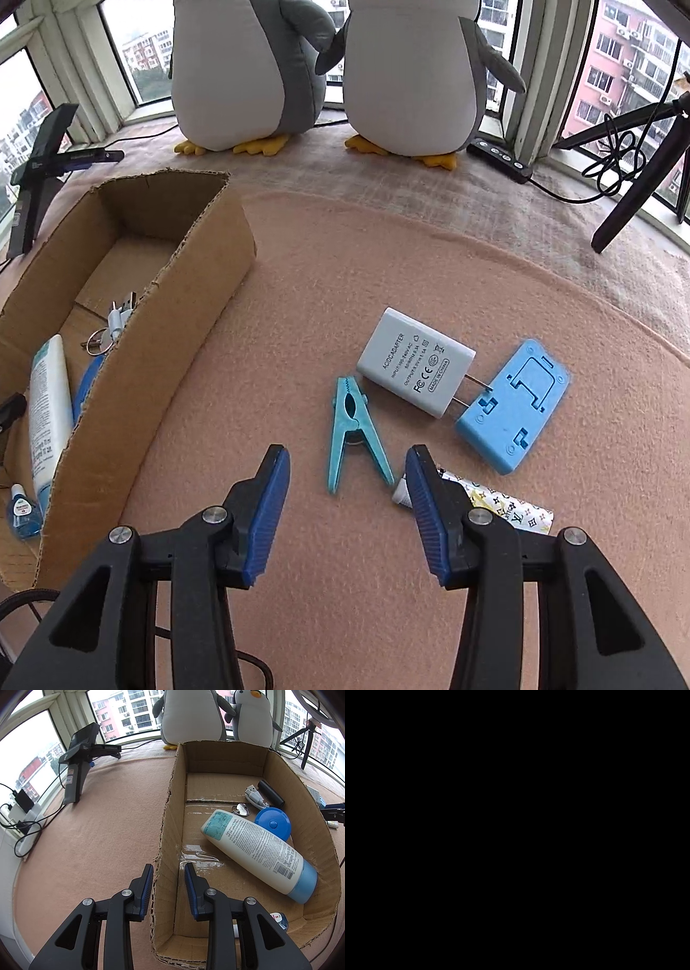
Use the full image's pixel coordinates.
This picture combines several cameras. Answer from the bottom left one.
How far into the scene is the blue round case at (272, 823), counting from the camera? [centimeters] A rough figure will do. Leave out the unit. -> 11
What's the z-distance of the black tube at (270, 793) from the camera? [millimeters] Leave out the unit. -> 150
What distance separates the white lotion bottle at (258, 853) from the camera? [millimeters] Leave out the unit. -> 94
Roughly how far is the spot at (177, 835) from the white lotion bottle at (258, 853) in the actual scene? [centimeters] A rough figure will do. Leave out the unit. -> 8
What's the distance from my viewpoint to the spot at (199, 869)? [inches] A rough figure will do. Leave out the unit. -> 5
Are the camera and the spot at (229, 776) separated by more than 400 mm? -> nope
